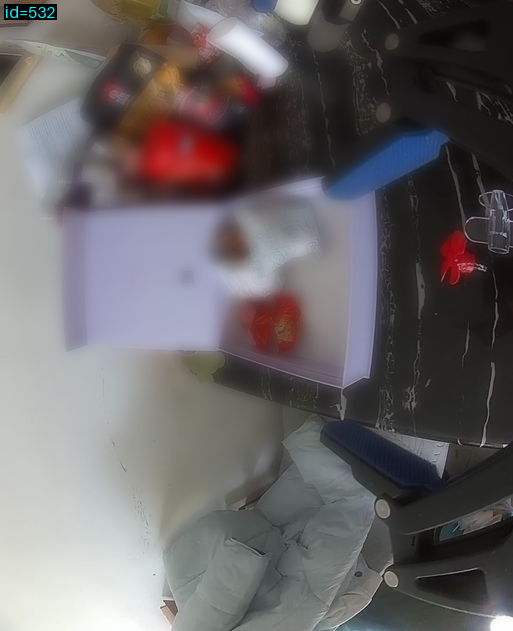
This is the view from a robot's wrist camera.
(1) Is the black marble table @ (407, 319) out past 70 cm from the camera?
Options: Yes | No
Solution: No
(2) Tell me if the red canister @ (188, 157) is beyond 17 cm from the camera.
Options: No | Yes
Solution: Yes
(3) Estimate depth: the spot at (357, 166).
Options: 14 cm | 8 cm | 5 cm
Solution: 8 cm
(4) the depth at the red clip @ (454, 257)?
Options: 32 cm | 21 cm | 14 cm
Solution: 21 cm
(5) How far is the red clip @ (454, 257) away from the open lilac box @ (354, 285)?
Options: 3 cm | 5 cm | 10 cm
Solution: 10 cm
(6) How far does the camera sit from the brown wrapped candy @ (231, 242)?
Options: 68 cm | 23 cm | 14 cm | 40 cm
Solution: 40 cm
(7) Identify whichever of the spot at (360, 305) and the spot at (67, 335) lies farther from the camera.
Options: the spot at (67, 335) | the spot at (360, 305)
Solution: the spot at (67, 335)
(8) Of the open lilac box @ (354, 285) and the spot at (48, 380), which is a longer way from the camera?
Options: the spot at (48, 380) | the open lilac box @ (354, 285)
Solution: the spot at (48, 380)
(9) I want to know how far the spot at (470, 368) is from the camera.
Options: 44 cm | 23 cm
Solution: 23 cm
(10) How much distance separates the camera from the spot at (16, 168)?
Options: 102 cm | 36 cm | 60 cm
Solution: 36 cm
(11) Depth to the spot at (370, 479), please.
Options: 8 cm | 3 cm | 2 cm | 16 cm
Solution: 8 cm
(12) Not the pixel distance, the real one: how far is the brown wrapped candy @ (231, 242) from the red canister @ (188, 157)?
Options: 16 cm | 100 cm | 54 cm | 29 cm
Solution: 16 cm
